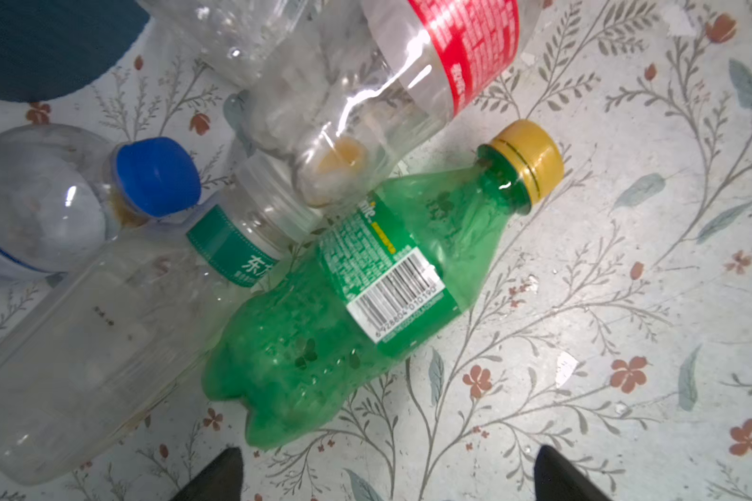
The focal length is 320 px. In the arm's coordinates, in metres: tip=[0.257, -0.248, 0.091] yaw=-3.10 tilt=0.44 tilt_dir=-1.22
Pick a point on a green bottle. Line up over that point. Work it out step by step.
Green bottle: at (391, 274)
Spot straight below the gripper: (404, 376)
Gap right in the image ≈ 0.001 m
Gap up in the image ≈ 0.052 m
Image right, in the arm's axes = (cos(yaw), sin(yaw)) = (cos(-3.10), sin(-3.10)) = (-0.999, -0.042)
Image up, in the arm's axes = (-sin(yaw), cos(yaw)) = (0.042, -0.999)
Move = gap right × image right + gap up × image up = 0.001 × (-0.999, -0.042) + 0.052 × (0.042, -0.999) = (0.001, -0.052) m
Goal = tip + move = (0.257, -0.248) + (0.001, -0.052) = (0.258, -0.300) m
Length of the move = √(0.001² + (-0.052)²) = 0.052 m
Lined up already (within 0.02 m)? 0.052 ≥ 0.02, so no
